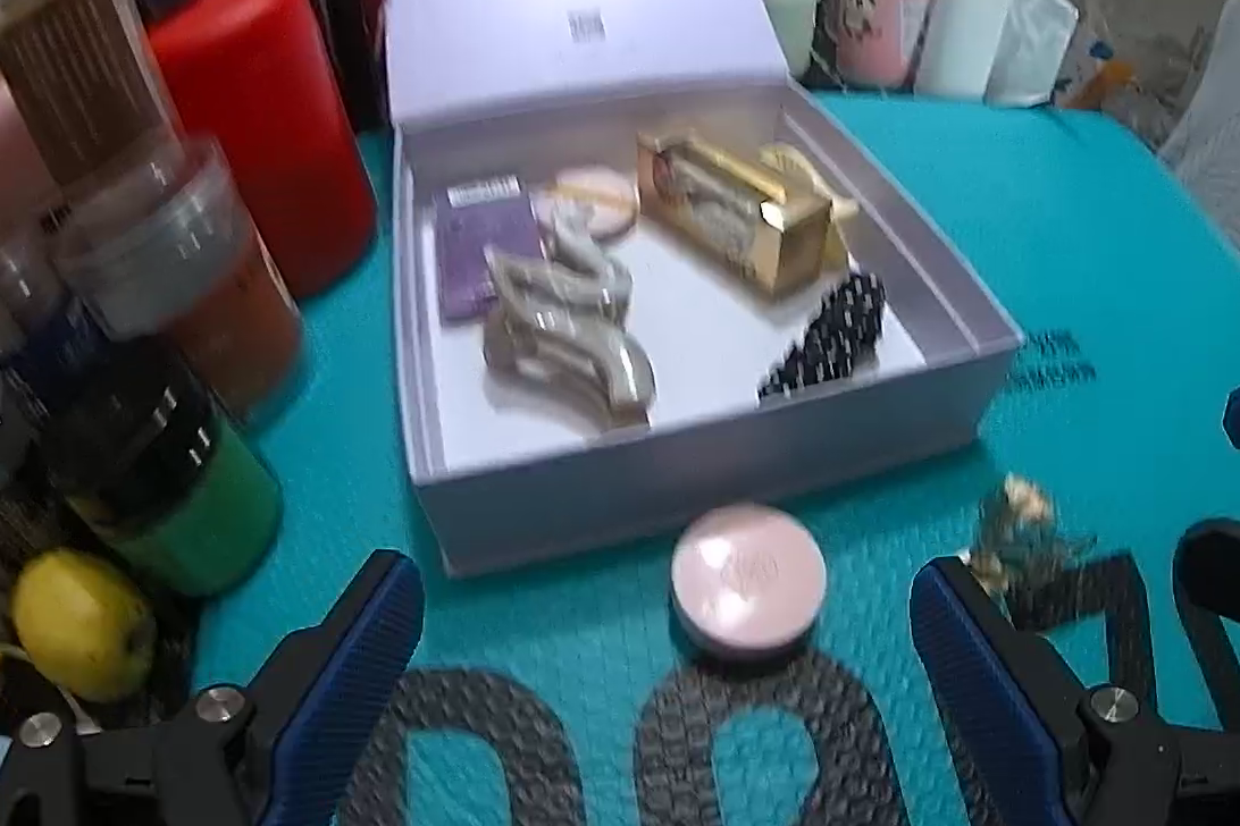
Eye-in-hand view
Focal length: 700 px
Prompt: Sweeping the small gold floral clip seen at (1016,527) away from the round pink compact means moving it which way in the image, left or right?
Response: right

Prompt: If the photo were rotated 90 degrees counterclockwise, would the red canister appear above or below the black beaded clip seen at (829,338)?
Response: below

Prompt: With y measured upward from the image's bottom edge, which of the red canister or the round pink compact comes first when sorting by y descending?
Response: the red canister

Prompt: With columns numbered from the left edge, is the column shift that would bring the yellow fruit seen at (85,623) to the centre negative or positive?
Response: positive

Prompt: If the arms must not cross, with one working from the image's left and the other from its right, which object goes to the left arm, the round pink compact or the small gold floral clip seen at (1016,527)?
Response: the round pink compact

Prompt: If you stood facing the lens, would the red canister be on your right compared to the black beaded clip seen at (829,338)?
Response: yes

